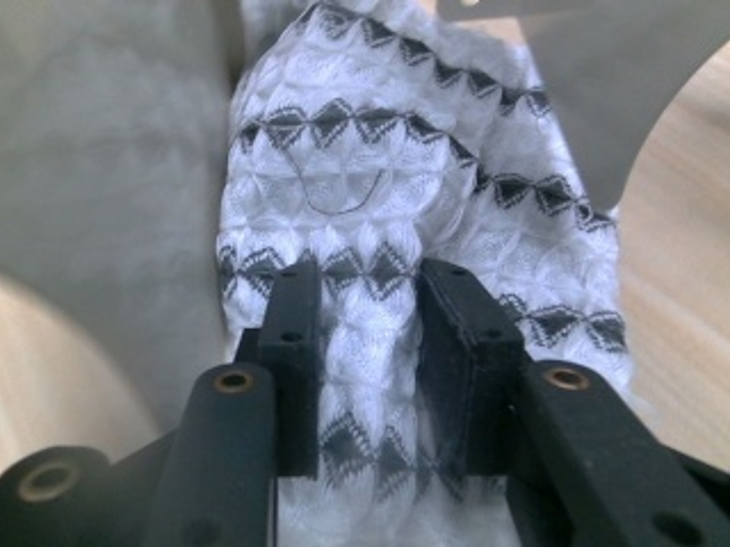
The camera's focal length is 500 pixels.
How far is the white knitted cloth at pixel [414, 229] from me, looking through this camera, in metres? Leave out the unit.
0.101

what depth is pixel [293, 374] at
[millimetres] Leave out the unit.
74

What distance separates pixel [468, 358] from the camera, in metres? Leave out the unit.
0.076

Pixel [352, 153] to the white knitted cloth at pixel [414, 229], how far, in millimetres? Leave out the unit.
22

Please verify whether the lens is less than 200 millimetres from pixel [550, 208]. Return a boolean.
true

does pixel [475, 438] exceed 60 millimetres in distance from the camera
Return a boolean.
true

